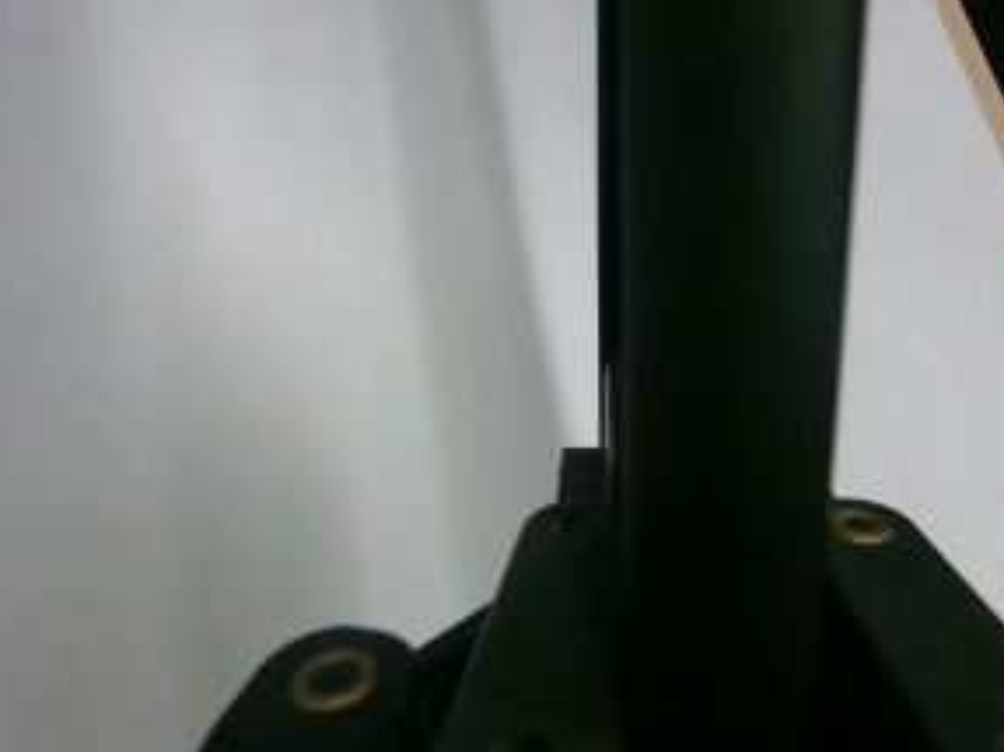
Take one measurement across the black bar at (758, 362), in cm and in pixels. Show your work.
Physical size: about 1.3 cm
Endpoints: (620, 362), (837, 362)
Size in pixels = 837 - 620 = 217 px
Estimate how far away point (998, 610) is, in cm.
26.7
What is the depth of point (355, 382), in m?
0.169
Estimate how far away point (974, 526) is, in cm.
27.8
